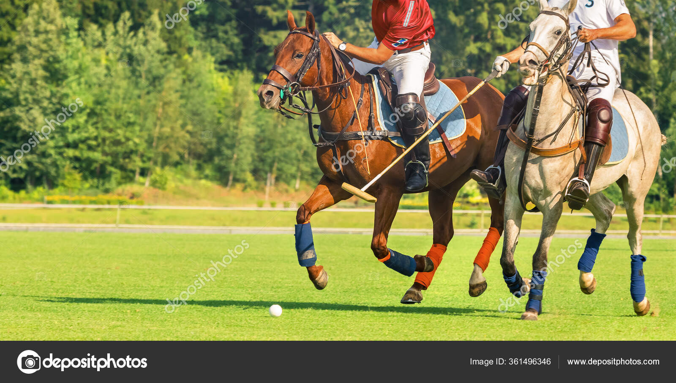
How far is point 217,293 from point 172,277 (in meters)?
3.62

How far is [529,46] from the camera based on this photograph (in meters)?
12.6

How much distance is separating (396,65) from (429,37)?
81cm

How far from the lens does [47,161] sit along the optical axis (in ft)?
229

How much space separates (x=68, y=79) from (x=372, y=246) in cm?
5815

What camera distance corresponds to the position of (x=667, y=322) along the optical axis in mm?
14273

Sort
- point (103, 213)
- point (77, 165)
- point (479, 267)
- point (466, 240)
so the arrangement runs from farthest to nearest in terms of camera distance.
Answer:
point (77, 165) > point (103, 213) > point (466, 240) > point (479, 267)

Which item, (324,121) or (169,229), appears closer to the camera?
(324,121)

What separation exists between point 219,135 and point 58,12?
33.0 feet

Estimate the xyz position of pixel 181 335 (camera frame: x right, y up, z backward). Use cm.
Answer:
(-128, -117, -1254)

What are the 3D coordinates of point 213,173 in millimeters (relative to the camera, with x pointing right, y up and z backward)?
(-6148, 887, -76062)

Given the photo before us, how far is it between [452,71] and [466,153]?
6220cm

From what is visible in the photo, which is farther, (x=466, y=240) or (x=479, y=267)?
(x=466, y=240)

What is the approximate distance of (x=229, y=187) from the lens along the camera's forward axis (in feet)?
245

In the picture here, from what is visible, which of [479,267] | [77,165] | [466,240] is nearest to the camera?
[479,267]

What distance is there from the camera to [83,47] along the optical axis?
7875 cm

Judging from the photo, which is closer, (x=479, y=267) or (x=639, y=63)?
(x=479, y=267)

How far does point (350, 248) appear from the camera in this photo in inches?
1345

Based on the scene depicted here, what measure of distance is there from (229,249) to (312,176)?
45214mm

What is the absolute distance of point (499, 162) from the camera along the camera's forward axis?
14.5m

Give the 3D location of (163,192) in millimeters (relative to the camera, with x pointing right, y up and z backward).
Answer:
(-7974, -29, -70437)

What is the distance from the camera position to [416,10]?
1584 cm

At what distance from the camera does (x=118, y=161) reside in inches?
2953
